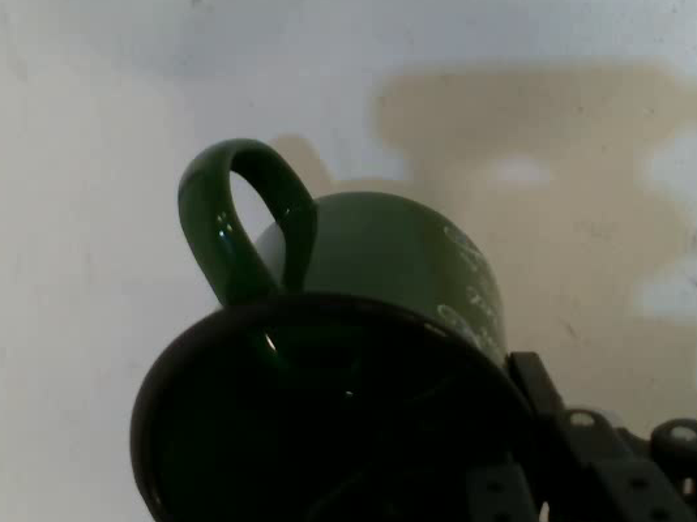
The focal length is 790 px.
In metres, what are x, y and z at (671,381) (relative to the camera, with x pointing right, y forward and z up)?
(0.107, 0.261, -0.040)

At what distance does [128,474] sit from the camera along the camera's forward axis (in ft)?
1.152

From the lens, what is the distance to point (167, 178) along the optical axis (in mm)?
300

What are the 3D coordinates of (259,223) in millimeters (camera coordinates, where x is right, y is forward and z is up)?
(-33, 290, 14)

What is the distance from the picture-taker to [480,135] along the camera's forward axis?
25.8 cm

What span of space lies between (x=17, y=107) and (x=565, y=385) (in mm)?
232

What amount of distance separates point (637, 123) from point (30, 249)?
24.0 cm

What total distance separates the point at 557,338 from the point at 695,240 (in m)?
0.054

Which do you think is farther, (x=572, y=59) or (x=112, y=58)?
(x=112, y=58)

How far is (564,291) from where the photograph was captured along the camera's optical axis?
26.4cm

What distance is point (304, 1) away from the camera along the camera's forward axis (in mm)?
265

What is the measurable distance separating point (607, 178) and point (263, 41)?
124 mm

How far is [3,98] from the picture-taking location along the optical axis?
314 millimetres

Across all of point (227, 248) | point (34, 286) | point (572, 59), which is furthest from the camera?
point (34, 286)

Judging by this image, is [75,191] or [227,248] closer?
[227,248]

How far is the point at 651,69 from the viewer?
0.237 metres

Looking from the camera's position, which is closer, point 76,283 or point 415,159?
point 415,159

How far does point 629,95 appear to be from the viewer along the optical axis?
0.241 meters

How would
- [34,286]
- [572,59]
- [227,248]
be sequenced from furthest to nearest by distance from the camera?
[34,286]
[572,59]
[227,248]

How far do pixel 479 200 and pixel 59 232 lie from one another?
0.172m

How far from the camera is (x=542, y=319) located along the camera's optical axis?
269mm

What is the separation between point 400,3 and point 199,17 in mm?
73

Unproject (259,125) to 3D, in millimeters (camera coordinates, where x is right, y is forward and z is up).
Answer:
(-32, 282, 48)
